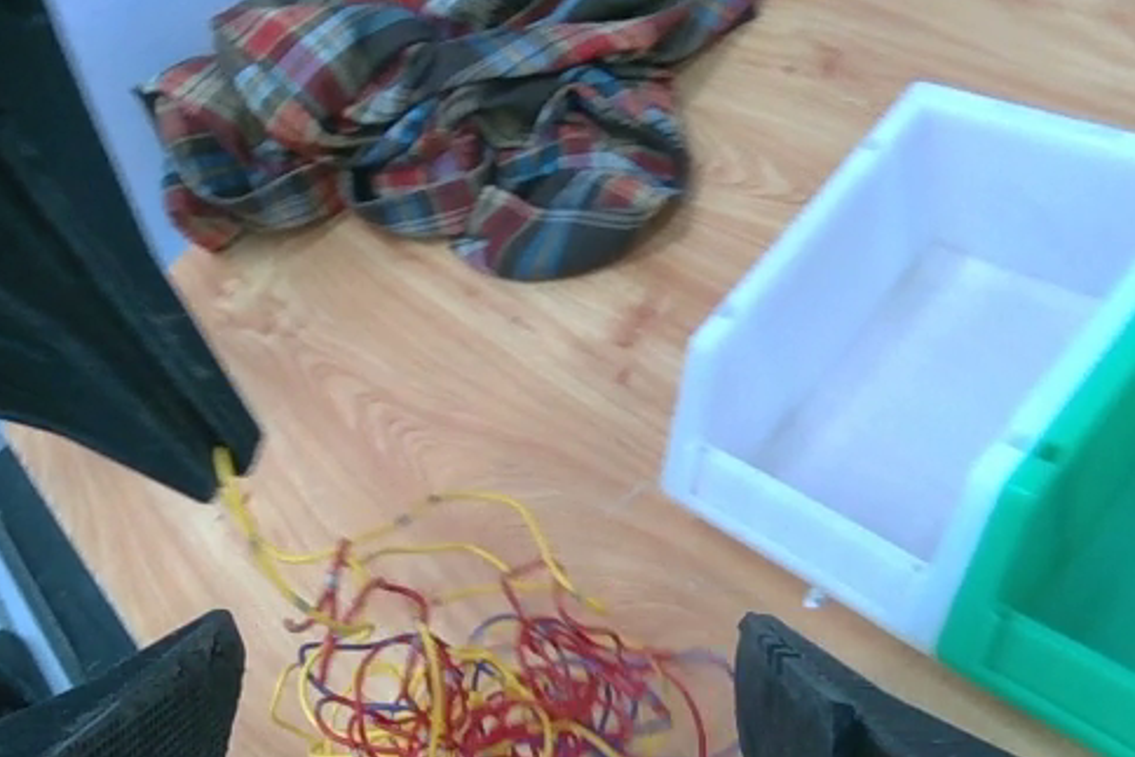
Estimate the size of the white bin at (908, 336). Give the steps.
True span ≈ 18.6 cm
Edges: (770, 557), (1059, 115)
Span in pixels = √((1059 - 770)² + (557 - 115)²) = 528 px
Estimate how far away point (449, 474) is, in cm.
48.4
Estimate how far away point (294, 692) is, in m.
0.455
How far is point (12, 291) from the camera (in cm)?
13.5
